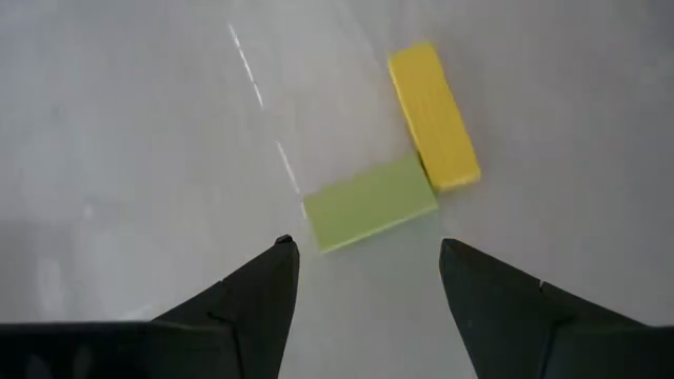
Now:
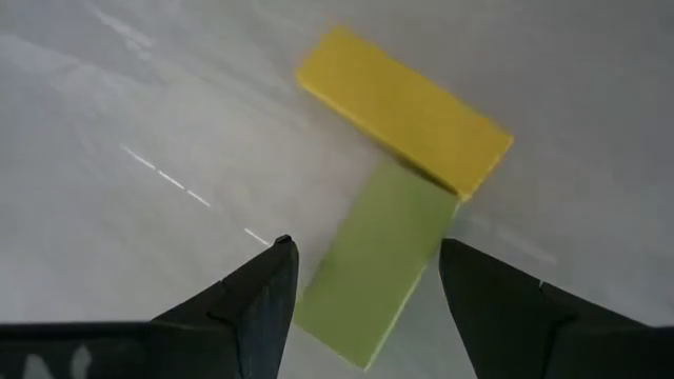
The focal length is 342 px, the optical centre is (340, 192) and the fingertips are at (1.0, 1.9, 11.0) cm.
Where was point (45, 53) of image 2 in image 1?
out of view
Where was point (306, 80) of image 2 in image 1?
[394, 67]
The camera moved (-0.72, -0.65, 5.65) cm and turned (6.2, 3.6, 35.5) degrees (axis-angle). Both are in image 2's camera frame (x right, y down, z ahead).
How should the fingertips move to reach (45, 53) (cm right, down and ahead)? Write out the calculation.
In image 1: out of view, so can't triangulate
Estimated depth ≈ 18.1 cm
Right of the camera ≈ -15.8 cm
Down from the camera ≈ -7.5 cm
From the fingertips = (right, down, depth) − fingertips = (-15.8, -7.5, 18.1) − (1.0, 1.9, 11.0) = (-16.8, -9.4, 7.1) cm
Would closing now pinch that exact spot? no
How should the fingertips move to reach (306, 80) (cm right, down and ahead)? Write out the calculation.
In image 1: (394, 67)
Lens distortion: small, but the parallax is too slight for a reliable depth
Estimated depth ≈ 13.4 cm
Right of the camera = (x − centre x) × depth / focal length = (306 − 340) × 13.4 / 342 = -1.3 cm
Down from the camera = (y − centre y) × depth / focal length = (80 − 192) × 13.4 / 342 = -4.4 cm
From the fingertips = (right, down, depth) − fingertips = (-1.3, -4.4, 13.4) − (1.0, 1.9, 11.0) = (-2.3, -6.3, 2.4) cm
Would closing now pinch that exact spot? no
